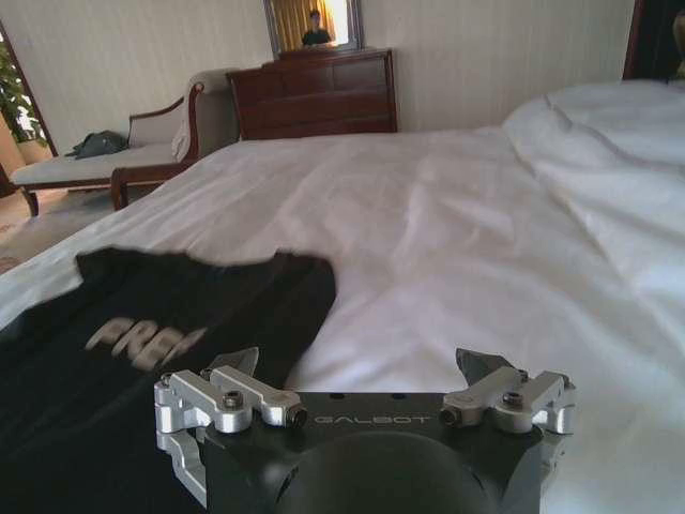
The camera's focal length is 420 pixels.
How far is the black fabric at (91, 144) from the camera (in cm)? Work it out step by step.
Physical size ≈ 43.2 cm
Endpoints: (73, 148), (126, 139)
Size in pixels = √((126 − 73)² + (148 − 139)²) = 54 px
Distance from the camera = focal length × physical size / size in pixels = 420 × 43.2 / 54 = 336.0 cm
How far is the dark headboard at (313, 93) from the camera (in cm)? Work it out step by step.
Physical size ≈ 109.0 cm
Endpoints: (235, 98), (393, 88)
Size in pixels = √((393 − 235)² + (98 − 88)²) = 158 px
Distance from the camera = focal length × physical size / size in pixels = 420 × 109.0 / 158 = 289.7 cm
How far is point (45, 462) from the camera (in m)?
0.332
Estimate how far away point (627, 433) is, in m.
0.320
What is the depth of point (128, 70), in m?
3.430
